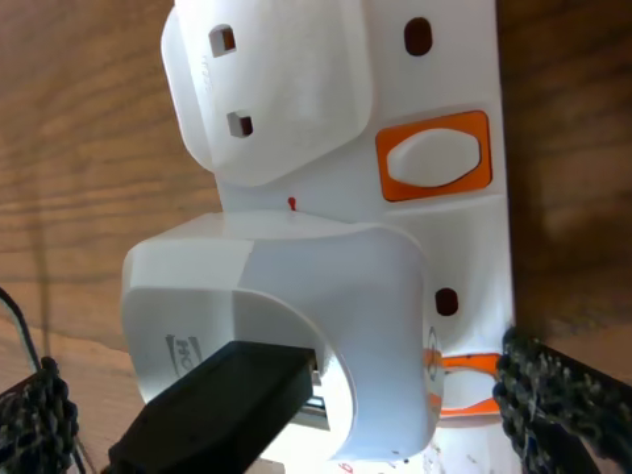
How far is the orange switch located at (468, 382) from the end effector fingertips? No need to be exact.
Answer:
47 mm
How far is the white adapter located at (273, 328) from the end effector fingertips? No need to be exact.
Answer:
29 mm
